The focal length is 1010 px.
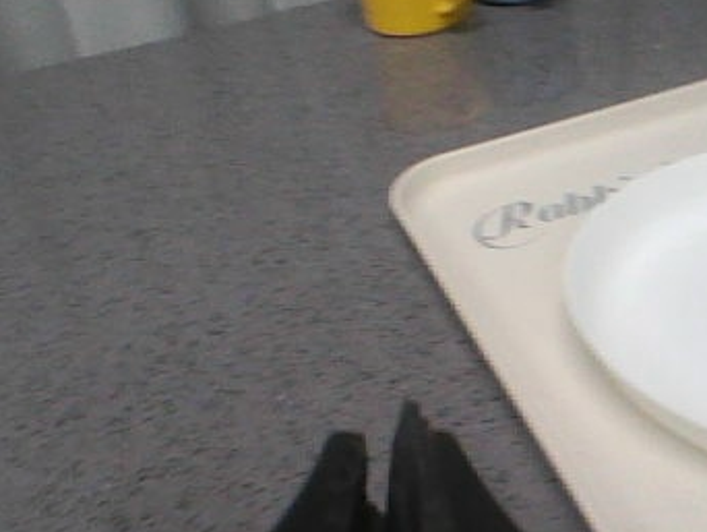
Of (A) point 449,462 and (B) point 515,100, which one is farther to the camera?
(B) point 515,100

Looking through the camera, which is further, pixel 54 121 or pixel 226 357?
pixel 54 121

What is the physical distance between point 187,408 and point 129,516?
51 mm

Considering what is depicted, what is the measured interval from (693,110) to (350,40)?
244mm

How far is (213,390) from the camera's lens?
14.88 inches

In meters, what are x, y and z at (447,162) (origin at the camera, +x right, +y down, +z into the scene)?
(0.044, -0.048, 0.468)

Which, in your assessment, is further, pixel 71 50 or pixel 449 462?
pixel 71 50

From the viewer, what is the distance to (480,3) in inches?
26.12

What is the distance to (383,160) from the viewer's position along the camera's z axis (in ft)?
1.665

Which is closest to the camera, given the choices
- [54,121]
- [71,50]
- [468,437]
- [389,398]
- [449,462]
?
[449,462]

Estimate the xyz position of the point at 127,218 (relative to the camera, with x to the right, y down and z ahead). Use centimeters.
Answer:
(-11.0, -2.3, 50.2)

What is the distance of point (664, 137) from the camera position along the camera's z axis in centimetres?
47.4

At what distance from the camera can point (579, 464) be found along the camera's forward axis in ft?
1.026

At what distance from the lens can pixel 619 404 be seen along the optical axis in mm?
331

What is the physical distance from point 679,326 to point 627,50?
256 mm

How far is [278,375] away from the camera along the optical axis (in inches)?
14.89

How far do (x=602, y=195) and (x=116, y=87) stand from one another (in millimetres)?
340

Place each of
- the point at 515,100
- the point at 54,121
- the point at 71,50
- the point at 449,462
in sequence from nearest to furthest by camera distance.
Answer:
the point at 449,462 → the point at 515,100 → the point at 54,121 → the point at 71,50

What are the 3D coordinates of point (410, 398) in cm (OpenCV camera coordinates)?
(2.0, 4.6, 35.4)

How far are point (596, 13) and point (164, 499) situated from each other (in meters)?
0.422

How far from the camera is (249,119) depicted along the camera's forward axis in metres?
0.575

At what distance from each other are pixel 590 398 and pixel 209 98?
0.351 m

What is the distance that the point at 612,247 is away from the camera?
0.388 metres
